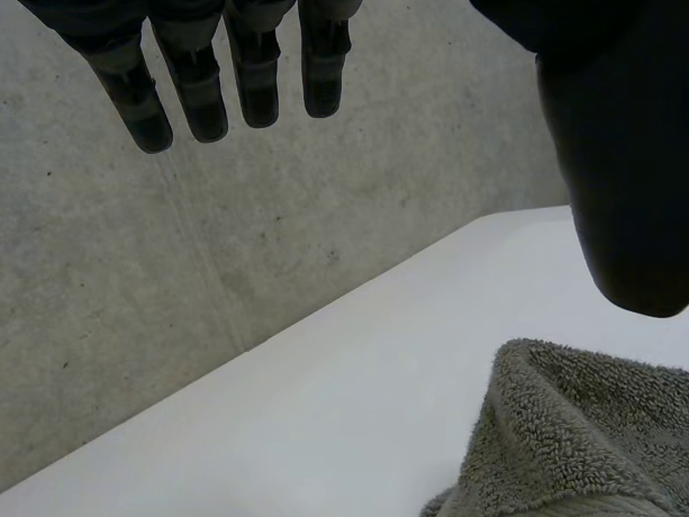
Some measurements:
How distant is point (482, 187) from point (547, 223)? I need it in cm.

25.3 centimeters

What distance separates point (162, 433) from point (290, 45)? I need it in cm.

60.5 centimeters

What's the straight distance from point (332, 161) over to point (69, 65)? I need it in cm.

39.8 centimeters

